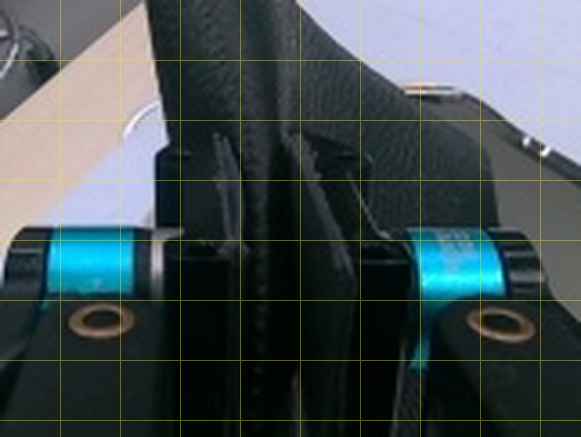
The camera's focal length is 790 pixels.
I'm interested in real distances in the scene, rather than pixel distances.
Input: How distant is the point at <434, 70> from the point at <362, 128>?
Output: approximately 8.7 inches
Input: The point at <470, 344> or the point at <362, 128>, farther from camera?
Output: the point at <362, 128>
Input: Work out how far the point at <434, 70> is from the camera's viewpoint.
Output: approximately 14.1 inches
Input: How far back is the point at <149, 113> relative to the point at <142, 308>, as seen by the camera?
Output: approximately 10.8 inches
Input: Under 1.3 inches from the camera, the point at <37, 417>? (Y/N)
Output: N
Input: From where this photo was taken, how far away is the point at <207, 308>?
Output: approximately 3.3 inches
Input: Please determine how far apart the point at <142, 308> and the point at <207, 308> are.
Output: approximately 0.4 inches
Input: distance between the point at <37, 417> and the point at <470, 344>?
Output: approximately 1.5 inches
